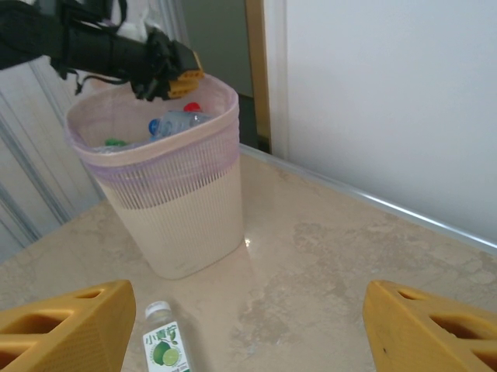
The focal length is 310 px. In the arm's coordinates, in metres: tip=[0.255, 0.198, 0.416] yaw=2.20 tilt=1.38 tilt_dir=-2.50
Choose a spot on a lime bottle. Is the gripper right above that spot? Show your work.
Lime bottle: at (165, 345)
Where the gripper would land: below the image
Offset right in the image ≈ -0.157 m
Offset up in the image ≈ 0.154 m
Image right, in the arm's axes = (cos(yaw), sin(yaw)) = (cos(2.20), sin(2.20)) = (-0.589, 0.808)
Image up, in the arm's axes = (-sin(yaw), cos(yaw)) = (-0.808, -0.589)
Move = offset right × image right + offset up × image up = -0.157 × (-0.589, 0.808) + 0.154 × (-0.808, -0.589) = (-0.032, -0.218) m
New position = tip + move = (0.255, 0.198) + (-0.032, -0.218) = (0.223, -0.020) m
Length of the move = √((-0.032)² + (-0.218)²) = 0.220 m
Lined up (within 0.02 m)? 0.220 ≥ 0.02, so no
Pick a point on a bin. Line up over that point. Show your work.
Bin: at (182, 218)
Where the gripper would land: below the image
Offset right in the image ≈ -0.126 m
Offset up in the image ≈ 0.291 m
Image right, in the arm's axes = (cos(yaw), sin(yaw)) = (cos(2.20), sin(2.20)) = (-0.589, 0.808)
Image up, in the arm's axes = (-sin(yaw), cos(yaw)) = (-0.808, -0.589)
Move = offset right × image right + offset up × image up = -0.126 × (-0.589, 0.808) + 0.291 × (-0.808, -0.589) = (-0.161, -0.273) m
New position = tip + move = (0.255, 0.198) + (-0.161, -0.273) = (0.094, -0.075) m
Length of the move = √((-0.161)² + (-0.273)²) = 0.317 m
Lined up already (within 0.02 m)? 0.317 ≥ 0.02, so no
